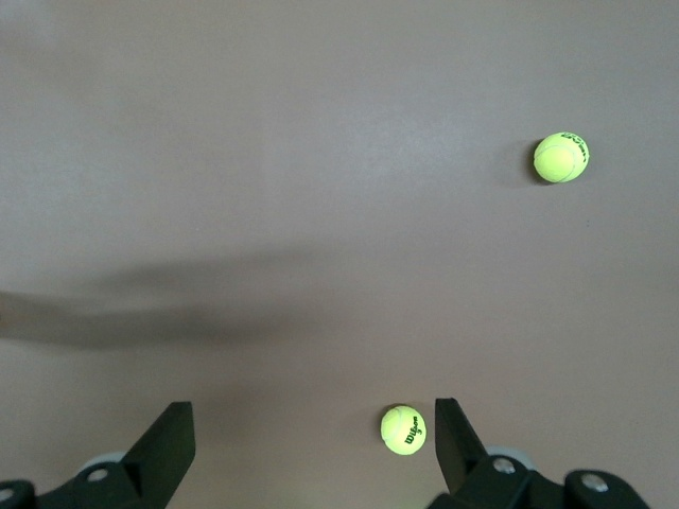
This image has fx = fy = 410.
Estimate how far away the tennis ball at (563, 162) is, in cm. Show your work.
Actual size ≈ 6.5 cm
Opposite edges: (550, 136), (572, 180)
Size in the image = √((572 − 550)² + (180 − 136)²) = 49 px
Depth = focal length × actual size ÷ size in the image = 410 × 6.5 ÷ 49 = 54.4 cm
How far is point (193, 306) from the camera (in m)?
0.62
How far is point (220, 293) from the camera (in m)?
0.62
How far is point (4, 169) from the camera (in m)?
0.59
